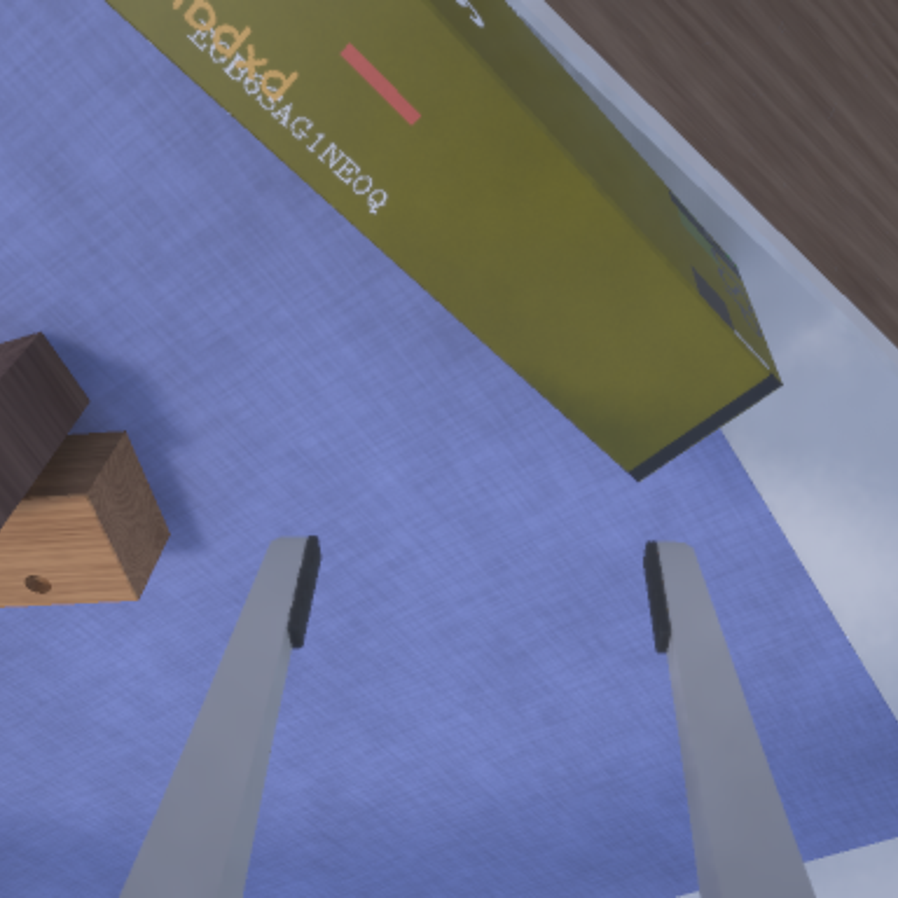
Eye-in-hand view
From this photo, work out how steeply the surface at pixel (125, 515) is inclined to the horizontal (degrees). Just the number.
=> 90
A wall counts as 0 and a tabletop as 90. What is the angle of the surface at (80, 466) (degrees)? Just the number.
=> 0
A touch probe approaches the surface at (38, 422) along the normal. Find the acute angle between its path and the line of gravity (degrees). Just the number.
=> 90
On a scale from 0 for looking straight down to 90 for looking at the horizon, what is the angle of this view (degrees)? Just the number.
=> 37
